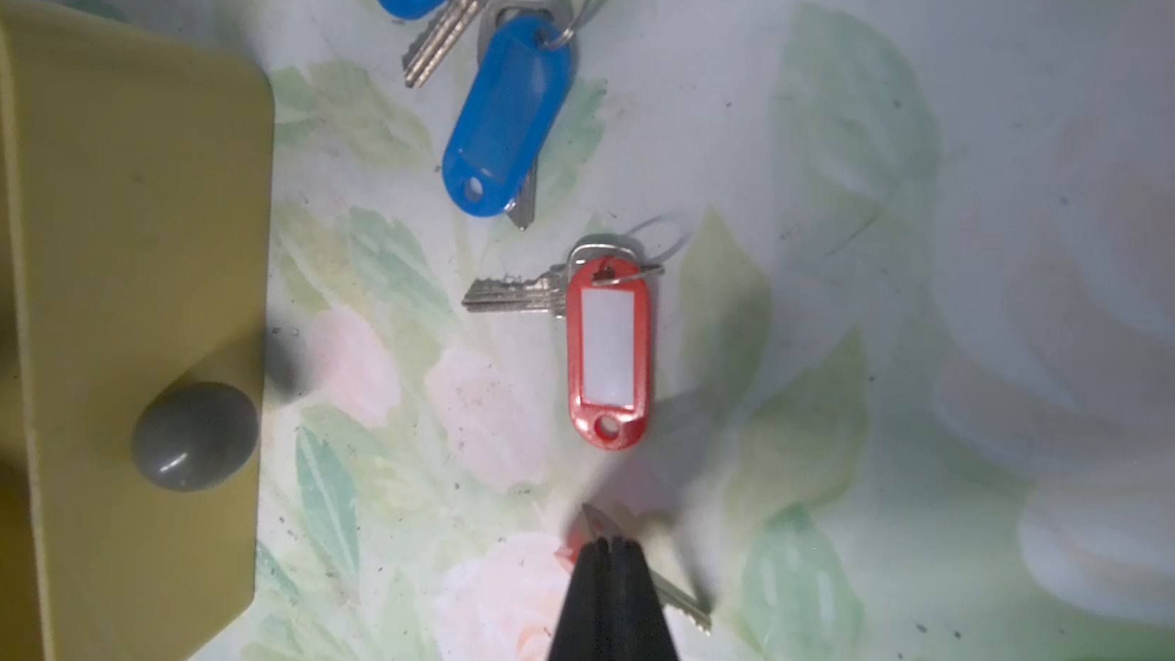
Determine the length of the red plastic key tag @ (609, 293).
1.9 inches

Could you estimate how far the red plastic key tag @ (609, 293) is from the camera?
4.8 inches

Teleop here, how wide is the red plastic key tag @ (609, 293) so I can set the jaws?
0.9 inches

